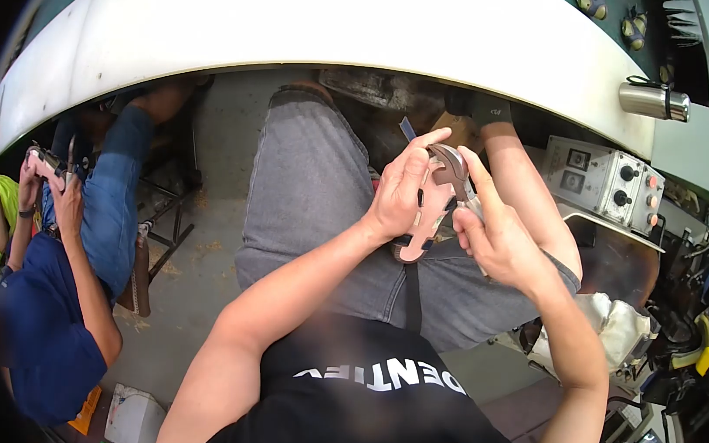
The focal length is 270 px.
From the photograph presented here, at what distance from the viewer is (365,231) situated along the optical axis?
31.3cm

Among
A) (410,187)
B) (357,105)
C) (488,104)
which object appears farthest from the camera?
(357,105)

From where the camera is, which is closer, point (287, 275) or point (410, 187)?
point (410, 187)

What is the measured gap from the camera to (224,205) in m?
1.087

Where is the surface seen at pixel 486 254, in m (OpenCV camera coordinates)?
(0.134, 0.034, 0.250)

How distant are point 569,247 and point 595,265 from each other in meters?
0.272

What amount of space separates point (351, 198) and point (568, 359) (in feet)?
1.263

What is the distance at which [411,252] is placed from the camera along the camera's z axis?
0.364 meters

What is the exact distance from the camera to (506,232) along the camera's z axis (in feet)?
0.776

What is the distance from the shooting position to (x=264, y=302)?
29.6 cm

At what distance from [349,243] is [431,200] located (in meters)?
0.112

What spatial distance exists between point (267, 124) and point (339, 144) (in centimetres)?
11.7

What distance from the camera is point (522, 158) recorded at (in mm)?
428

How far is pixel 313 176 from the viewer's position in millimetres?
380

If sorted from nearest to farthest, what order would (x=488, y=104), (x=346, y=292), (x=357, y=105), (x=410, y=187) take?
(x=410, y=187) < (x=346, y=292) < (x=488, y=104) < (x=357, y=105)

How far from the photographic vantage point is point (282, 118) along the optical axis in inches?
14.36

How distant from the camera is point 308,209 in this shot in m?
0.380

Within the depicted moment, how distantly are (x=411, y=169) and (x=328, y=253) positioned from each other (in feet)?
0.446

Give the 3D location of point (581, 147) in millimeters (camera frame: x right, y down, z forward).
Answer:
(642, -219, 542)

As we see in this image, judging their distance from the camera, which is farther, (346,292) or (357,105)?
(357,105)

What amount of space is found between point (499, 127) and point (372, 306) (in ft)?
1.415

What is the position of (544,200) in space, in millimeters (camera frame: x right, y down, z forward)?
(345, -40, 399)
